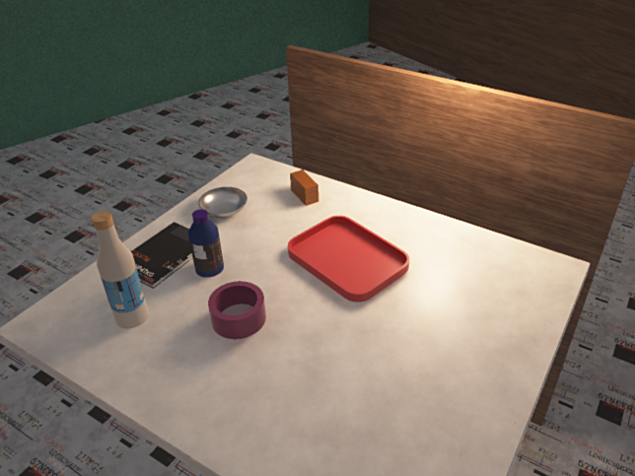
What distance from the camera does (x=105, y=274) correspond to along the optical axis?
0.991 meters

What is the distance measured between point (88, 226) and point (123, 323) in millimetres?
1785

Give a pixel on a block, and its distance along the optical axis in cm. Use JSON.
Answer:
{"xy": [304, 187], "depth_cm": 133.3}

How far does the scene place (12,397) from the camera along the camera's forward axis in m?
1.957

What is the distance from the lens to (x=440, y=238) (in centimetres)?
125.0

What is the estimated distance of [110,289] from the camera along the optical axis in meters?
1.012

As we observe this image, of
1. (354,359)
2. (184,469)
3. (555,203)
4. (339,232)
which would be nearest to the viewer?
(354,359)

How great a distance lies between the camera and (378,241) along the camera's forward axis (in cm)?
123.5

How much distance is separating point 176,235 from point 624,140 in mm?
978

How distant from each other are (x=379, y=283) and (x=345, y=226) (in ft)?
0.709

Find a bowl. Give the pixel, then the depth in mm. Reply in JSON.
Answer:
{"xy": [223, 201], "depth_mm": 1376}

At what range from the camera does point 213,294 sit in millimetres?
1066

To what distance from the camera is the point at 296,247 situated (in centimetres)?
123.5

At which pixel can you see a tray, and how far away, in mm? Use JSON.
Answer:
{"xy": [348, 257], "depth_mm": 1205}

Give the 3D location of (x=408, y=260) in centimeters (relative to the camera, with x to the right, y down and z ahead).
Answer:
(18.4, 4.6, 116.5)

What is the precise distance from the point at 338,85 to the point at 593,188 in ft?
2.238

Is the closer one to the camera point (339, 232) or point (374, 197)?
point (339, 232)

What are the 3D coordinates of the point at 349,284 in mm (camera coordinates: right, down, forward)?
(63, 91, 1142)

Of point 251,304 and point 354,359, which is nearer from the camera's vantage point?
point 354,359

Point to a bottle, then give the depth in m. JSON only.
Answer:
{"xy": [205, 245], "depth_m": 1.124}

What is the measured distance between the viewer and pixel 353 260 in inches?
47.13
